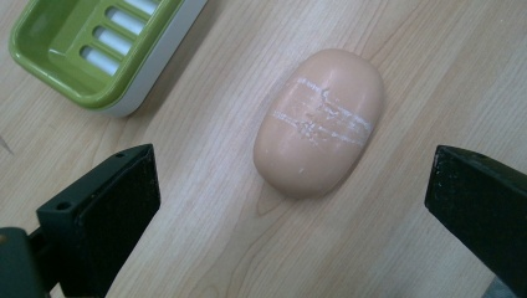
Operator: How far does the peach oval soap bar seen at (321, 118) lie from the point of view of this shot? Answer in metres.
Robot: 0.148 m
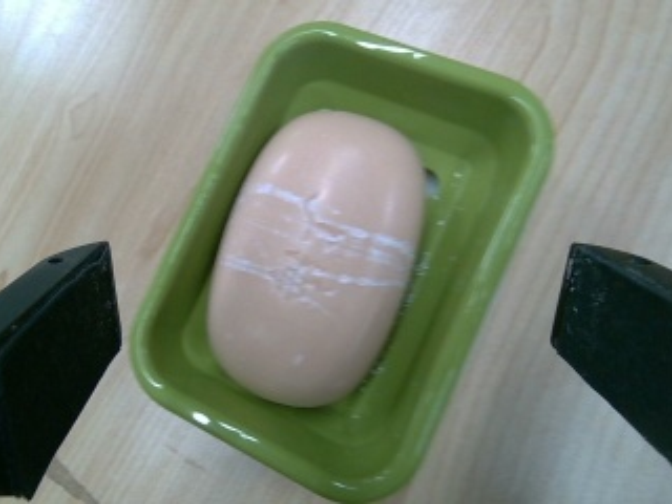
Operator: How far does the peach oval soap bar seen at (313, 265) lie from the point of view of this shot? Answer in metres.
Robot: 0.133 m
